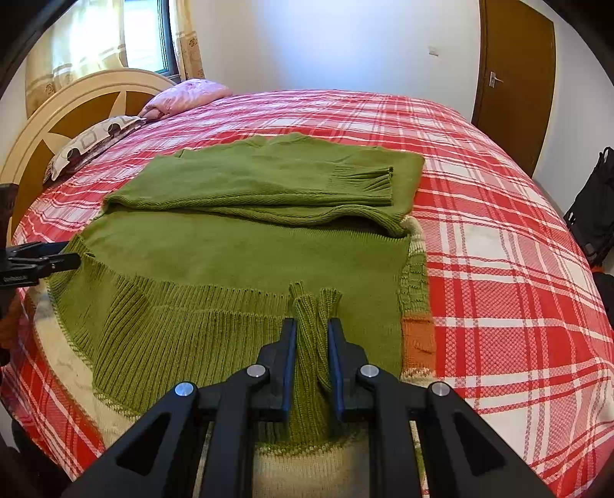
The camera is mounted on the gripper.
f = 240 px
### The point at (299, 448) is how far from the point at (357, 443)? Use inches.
1

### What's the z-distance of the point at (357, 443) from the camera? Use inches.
3

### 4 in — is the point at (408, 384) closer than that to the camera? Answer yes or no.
yes

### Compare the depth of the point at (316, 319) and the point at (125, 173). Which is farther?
point at (125, 173)

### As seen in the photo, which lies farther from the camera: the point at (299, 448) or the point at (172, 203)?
point at (172, 203)

